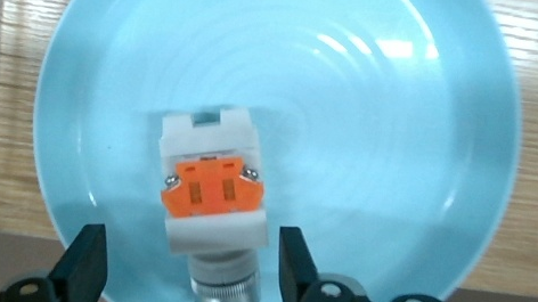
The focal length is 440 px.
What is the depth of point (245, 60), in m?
0.181
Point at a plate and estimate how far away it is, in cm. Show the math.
Pixel: (298, 5)
Edge pixels: (42, 192), (502, 36)
Apparent size = sqrt((502 - 42)^2 + (192 - 36)^2) = 486 px
Actual size ≈ 18.5 cm
Distance = focal length * actual size / apparent size = 440 * 18.5 / 486 = 16.7 cm
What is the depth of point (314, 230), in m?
0.186
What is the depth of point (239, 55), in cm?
18.0
